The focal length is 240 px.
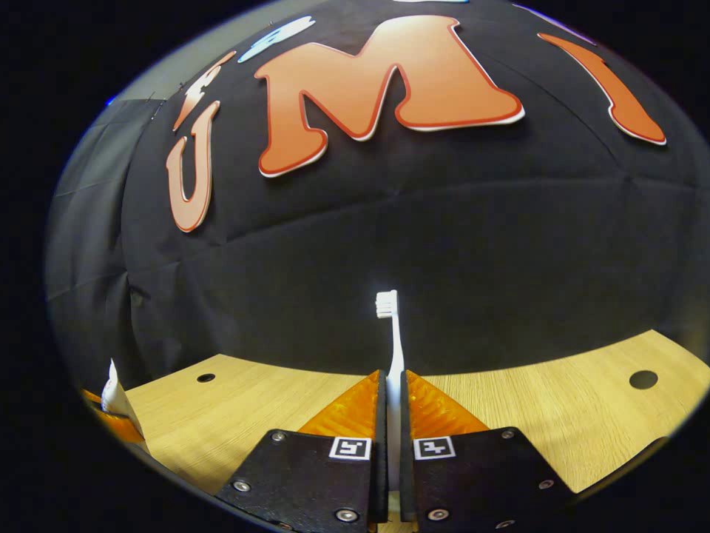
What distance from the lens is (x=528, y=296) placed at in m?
0.233

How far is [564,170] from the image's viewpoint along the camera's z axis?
0.540 feet

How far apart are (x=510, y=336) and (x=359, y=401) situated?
0.269 metres

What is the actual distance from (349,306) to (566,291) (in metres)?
0.304

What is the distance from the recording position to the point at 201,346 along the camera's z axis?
616 millimetres

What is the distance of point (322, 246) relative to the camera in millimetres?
321

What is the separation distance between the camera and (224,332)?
1.721 ft

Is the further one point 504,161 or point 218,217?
point 218,217

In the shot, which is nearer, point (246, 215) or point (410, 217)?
point (410, 217)

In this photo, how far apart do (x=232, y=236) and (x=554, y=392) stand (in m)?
0.585

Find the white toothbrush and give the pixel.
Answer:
(396, 371)

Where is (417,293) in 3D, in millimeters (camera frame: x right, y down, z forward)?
(79, 39, 291)

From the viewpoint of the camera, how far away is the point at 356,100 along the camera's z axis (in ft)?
0.747

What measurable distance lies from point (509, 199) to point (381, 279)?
19.2cm

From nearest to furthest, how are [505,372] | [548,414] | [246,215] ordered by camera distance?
[548,414] → [505,372] → [246,215]

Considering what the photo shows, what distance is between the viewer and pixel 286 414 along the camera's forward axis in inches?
11.66

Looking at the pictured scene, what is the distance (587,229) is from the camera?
0.569 ft

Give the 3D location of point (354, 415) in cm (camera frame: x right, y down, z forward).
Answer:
(-0.3, 7.2, 8.3)
